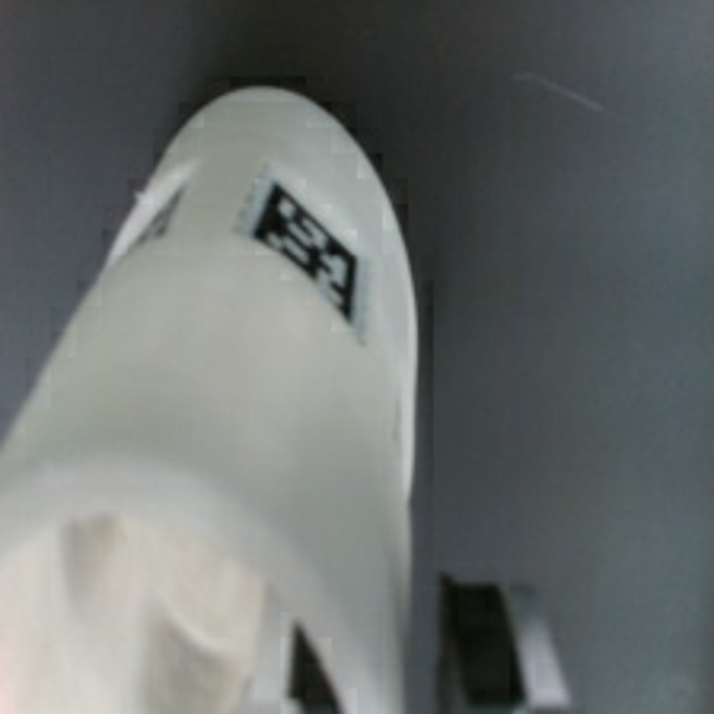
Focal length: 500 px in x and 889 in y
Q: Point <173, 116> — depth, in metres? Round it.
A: Approximately 0.14 metres
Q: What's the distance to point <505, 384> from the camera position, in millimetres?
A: Approximately 161 millimetres
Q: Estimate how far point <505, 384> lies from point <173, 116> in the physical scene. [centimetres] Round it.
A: Approximately 11 centimetres
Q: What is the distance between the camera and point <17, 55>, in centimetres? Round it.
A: Approximately 14 centimetres
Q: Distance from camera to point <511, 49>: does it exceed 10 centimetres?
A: Yes
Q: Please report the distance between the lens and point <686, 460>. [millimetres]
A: Approximately 166 millimetres
